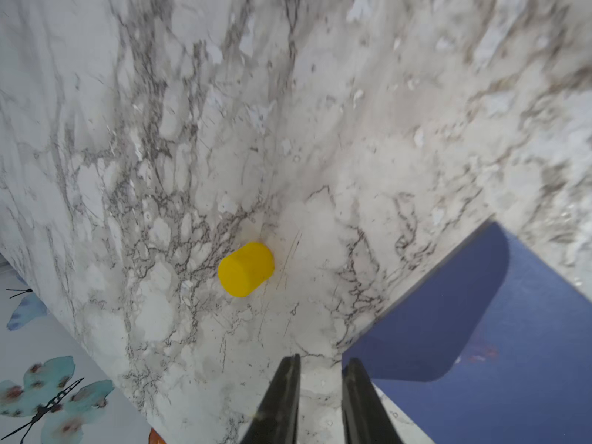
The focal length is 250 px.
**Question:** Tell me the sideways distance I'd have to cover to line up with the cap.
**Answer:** left 4.2 cm

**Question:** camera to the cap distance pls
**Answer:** 14.5 cm

